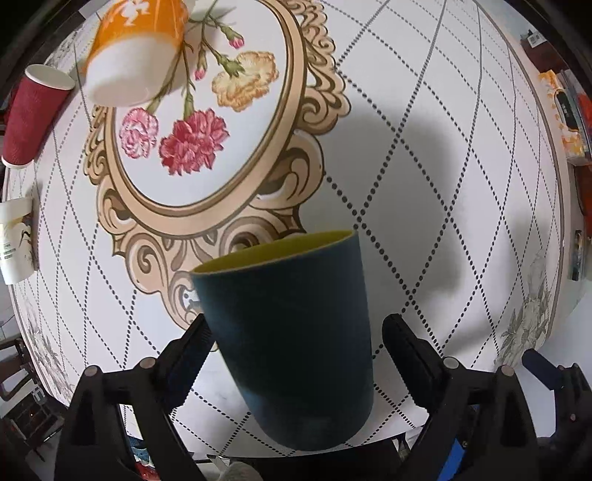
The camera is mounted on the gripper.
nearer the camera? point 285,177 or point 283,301 point 283,301
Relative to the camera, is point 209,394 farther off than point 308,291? yes
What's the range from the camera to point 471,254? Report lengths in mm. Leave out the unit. 136
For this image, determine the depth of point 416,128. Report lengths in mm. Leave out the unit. 125
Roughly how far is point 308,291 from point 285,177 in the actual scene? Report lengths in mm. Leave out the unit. 83
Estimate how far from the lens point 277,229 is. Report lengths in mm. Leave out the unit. 132
